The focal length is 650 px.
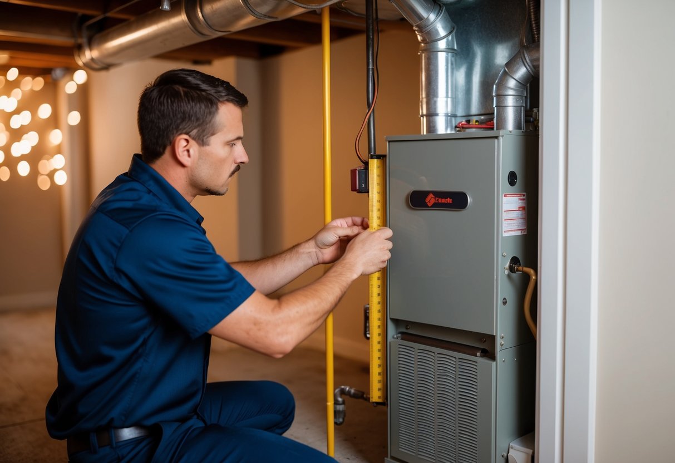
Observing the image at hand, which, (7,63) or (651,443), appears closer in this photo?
(651,443)

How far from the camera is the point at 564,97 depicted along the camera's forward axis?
5.69 ft

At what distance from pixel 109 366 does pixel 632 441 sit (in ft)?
4.44

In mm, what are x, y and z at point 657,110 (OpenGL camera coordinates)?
(794, 300, -1617)

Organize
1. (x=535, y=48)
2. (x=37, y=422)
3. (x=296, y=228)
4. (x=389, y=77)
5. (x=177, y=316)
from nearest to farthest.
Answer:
(x=177, y=316) → (x=535, y=48) → (x=37, y=422) → (x=389, y=77) → (x=296, y=228)

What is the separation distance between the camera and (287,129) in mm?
4527

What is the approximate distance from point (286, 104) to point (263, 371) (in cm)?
184

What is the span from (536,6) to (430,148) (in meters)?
0.52

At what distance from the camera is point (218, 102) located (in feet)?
5.50

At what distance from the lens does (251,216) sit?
15.3 ft

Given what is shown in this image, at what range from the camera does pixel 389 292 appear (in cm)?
217

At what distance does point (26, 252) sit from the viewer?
243 inches

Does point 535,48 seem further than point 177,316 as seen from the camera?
Yes

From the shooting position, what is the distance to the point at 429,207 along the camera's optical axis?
2016 millimetres

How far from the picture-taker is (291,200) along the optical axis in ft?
14.9

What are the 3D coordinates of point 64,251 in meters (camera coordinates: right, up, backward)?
(-2.64, -0.20, -6.31)

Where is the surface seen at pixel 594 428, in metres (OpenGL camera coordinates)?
(0.70, -0.54, -1.79)

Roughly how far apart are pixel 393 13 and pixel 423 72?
0.56 meters

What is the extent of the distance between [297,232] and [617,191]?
9.80ft

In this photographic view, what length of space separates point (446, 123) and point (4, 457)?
221cm

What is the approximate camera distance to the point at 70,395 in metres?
1.57

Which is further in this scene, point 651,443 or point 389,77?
point 389,77

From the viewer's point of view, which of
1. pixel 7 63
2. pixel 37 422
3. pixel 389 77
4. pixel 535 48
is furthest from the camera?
pixel 7 63
